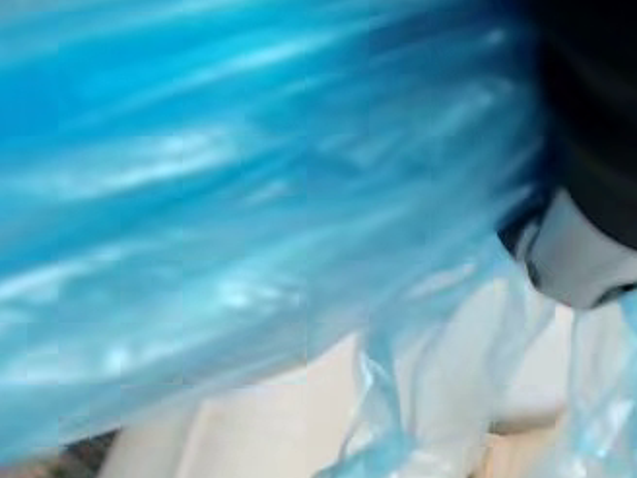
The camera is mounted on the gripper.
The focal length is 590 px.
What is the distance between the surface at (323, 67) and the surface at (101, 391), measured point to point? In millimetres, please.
48 millimetres
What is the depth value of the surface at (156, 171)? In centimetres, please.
7.1 centimetres
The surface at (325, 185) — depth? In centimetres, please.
7.6 centimetres
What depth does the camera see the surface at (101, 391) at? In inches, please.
3.2 inches
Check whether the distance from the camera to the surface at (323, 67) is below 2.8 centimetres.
no
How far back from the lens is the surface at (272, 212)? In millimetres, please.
76 millimetres
